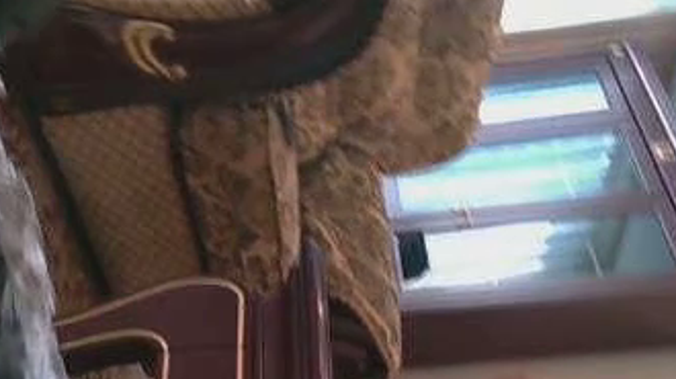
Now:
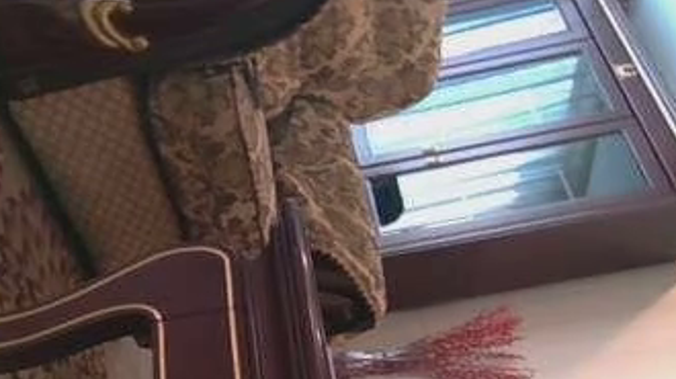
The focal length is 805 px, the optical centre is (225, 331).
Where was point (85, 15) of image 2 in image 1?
[125, 39]
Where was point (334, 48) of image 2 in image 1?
[373, 98]
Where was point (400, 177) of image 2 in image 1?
[428, 235]
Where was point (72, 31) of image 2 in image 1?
[111, 54]
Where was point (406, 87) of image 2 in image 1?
[442, 143]
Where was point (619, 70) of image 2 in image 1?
[658, 152]
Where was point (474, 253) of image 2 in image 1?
[495, 318]
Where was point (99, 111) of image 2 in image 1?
[130, 135]
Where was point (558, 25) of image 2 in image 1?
[599, 102]
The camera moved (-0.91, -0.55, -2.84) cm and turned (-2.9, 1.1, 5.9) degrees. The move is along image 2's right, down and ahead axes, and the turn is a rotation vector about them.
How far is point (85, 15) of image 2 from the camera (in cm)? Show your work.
In image 1: (125, 39)
Lens distortion: small
Without the rotation = (125, 39) rotated by (2.9, -1.1, -5.9) degrees = (75, 4)
Parallax in y = 4 - 15 = -11 px
Pixels from centre = 4 - 331 = -327 px
Depth = (focal length * move down - pixels from centre * move ahead) / parallax = (805 * (-0.55) - (-327) * (-2.84)) / (-11) = (-442.75 - 928.68) / (-11) = -1371.43 / (-11) = 124.7 cm
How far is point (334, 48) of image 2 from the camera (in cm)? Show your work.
In image 1: (373, 98)
Lens distortion: small
Without the rotation = (373, 98) rotated by (2.9, -1.1, -5.9) degrees = (332, 41)
Parallax in y = 41 - 48 = -7 px, too small to triangulate
Estimated depth ≈ 189.6 cm
